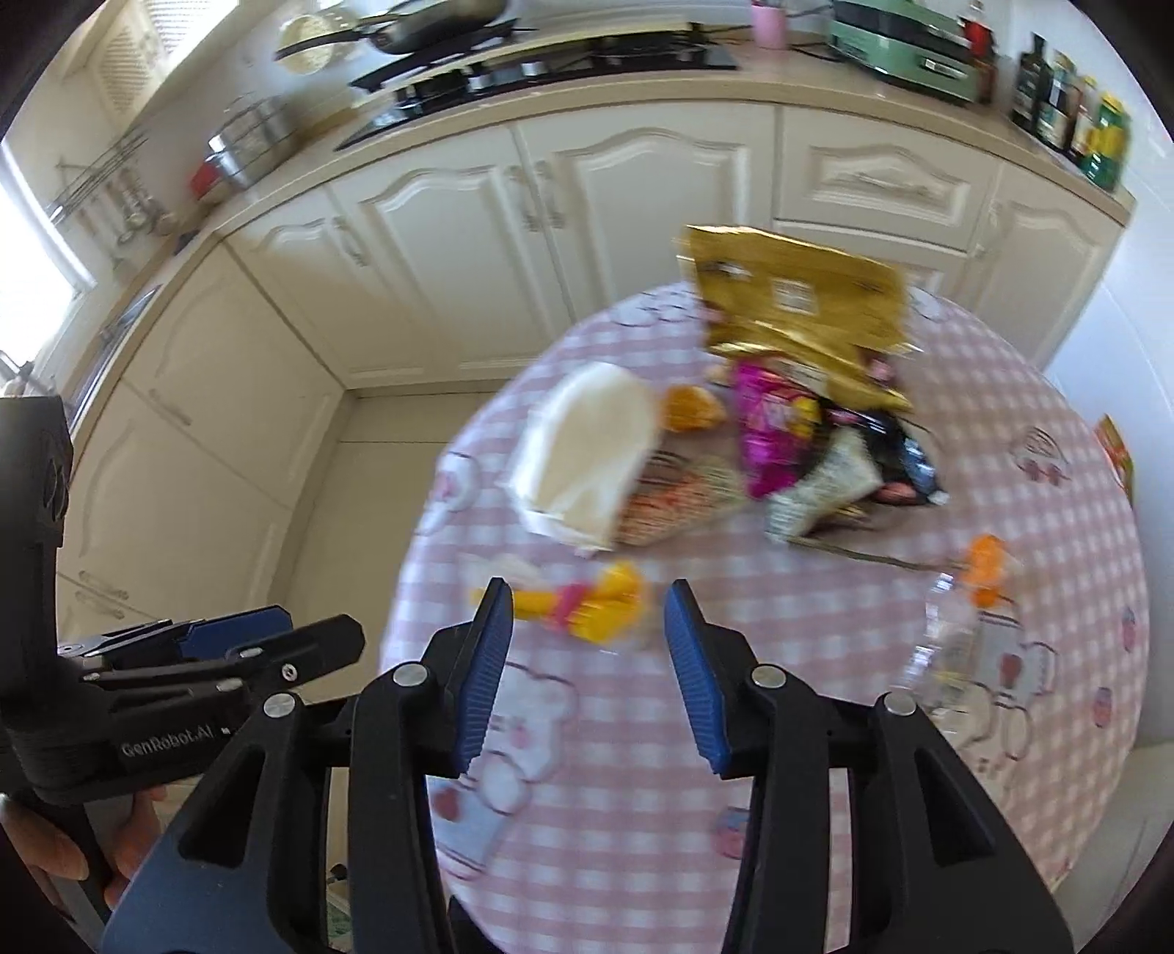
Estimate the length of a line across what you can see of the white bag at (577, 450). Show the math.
Actual size: about 6.3 cm
Edge pixels: (526, 427), (637, 477)
Size in pixels = sqrt((637 - 526)^2 + (477 - 427)^2) = 122 px
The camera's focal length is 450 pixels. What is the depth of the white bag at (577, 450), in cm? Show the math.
Depth = focal length * actual size / size in pixels = 450 * 6.3 / 122 = 23.2 cm
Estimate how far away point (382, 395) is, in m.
1.359
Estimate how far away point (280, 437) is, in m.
1.046
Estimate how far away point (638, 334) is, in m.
0.309
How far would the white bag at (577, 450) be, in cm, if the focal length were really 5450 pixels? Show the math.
Depth = focal length * actual size / size in pixels = 5450 * 6.3 / 122 = 281.4 cm
